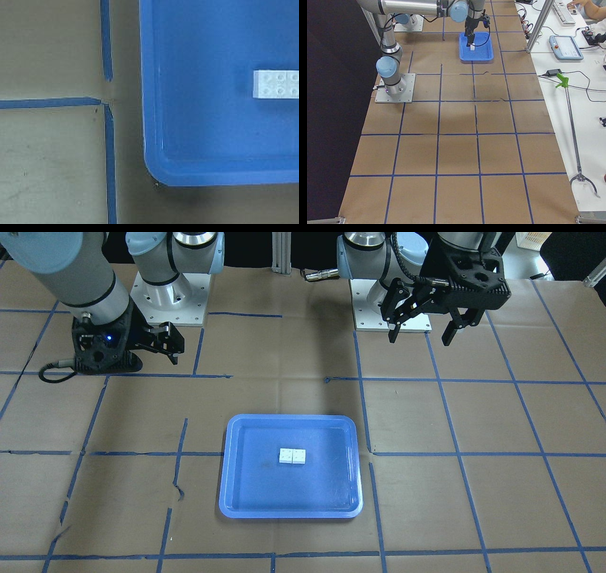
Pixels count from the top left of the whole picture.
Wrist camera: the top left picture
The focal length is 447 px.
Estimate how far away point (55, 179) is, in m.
0.533
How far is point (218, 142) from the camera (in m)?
0.532
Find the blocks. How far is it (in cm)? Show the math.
Pixel: (285, 84)
Edges: (283, 98), (284, 70)
Size in the image = sqrt((284 - 283)^2 + (98 - 70)^2) = 28 px
True size: about 3.2 cm
Distance from the camera = focal length * true size / size in the image = 447 * 3.2 / 28 = 51.1 cm
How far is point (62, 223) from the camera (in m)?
0.533
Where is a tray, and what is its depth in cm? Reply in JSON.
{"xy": [260, 176], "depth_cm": 50.3}
